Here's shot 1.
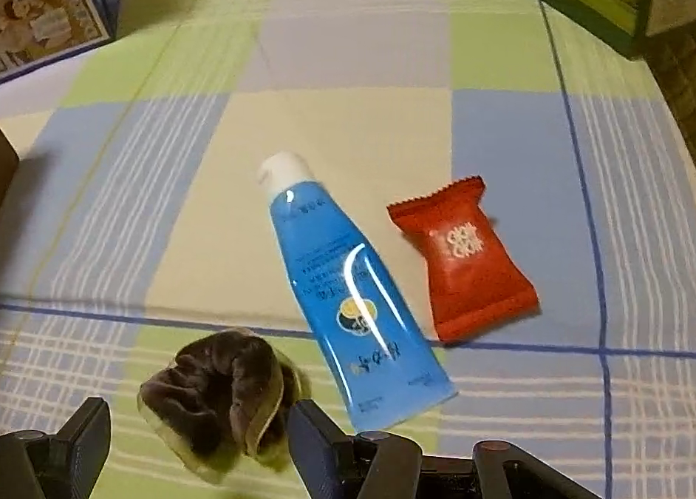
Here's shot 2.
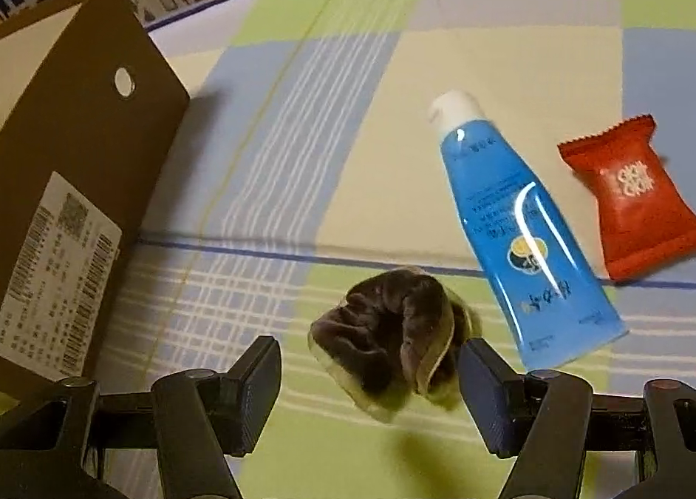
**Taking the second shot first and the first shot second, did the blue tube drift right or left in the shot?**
left

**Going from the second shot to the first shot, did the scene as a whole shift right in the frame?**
no

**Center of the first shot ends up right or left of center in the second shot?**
right

